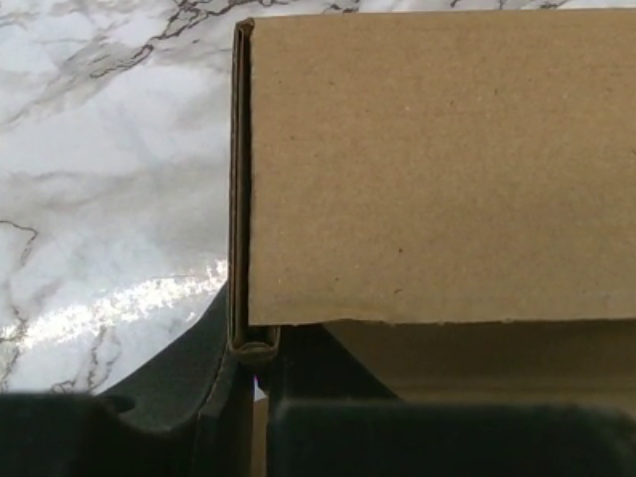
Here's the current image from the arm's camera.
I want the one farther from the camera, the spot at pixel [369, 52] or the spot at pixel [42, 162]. The spot at pixel [42, 162]
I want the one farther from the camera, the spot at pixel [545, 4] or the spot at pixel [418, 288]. The spot at pixel [545, 4]
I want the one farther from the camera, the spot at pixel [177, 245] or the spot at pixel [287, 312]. The spot at pixel [177, 245]
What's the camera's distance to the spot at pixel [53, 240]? 0.183 meters
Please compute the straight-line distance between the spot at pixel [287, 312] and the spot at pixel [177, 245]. 0.105 meters
